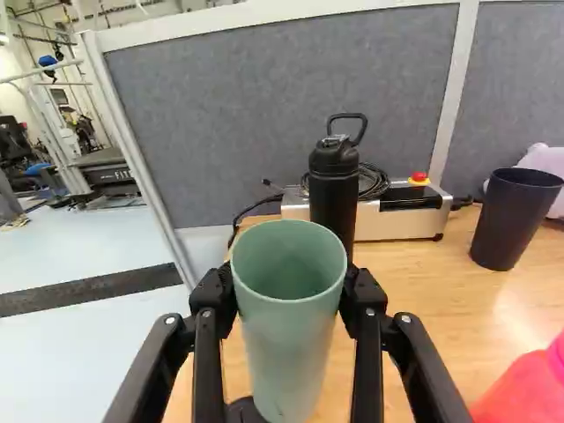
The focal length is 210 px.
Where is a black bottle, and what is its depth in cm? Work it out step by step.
Pixel: (333, 159)
Endpoints: (309, 182), (358, 188)
Span in the image = sqrt((358 - 309)^2 + (188 - 182)^2) = 49 px
Physical span ≈ 6.8 cm
Depth = focal length * physical span / span in the image = 210 * 6.8 / 49 = 29.1 cm
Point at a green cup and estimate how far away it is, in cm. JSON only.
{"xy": [288, 263], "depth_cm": 18.2}
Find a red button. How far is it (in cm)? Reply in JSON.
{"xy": [419, 176], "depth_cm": 47.9}
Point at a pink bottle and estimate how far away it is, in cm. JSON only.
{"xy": [502, 404], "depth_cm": 14.8}
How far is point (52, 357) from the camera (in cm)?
101.4
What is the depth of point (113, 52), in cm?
48.9
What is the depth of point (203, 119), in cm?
55.7
